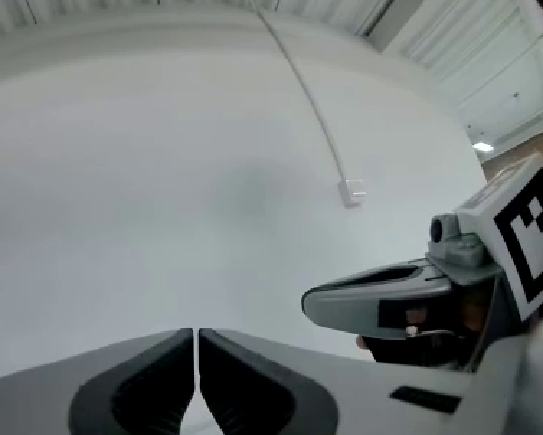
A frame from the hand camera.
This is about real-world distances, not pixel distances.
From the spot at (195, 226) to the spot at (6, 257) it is 56.8cm.
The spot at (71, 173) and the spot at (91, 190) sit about 9.4cm from each other.
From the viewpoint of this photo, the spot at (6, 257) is 29.9cm away.
